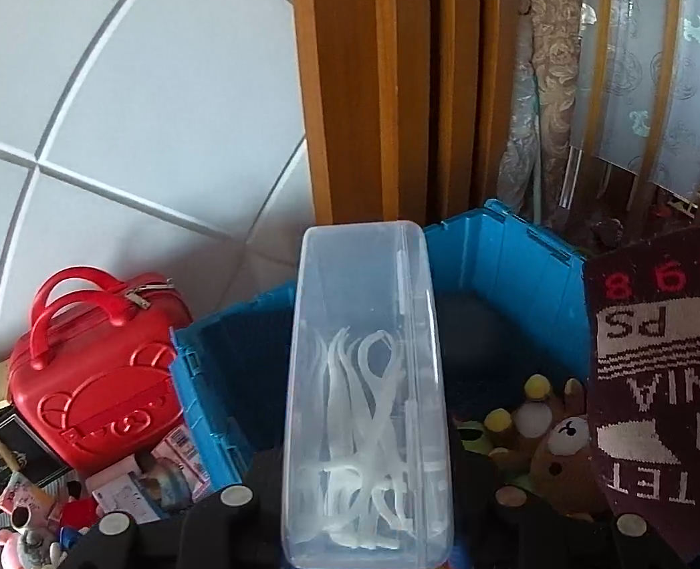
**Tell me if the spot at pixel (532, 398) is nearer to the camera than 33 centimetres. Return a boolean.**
false

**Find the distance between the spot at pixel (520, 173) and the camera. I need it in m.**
The camera is 0.964 metres from the spot at pixel (520, 173).

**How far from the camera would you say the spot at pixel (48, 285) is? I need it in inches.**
About 18.1 inches from the camera.

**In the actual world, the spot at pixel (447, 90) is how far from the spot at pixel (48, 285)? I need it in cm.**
Close to 75.2 centimetres.

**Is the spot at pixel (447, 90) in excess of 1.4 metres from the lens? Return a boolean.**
false

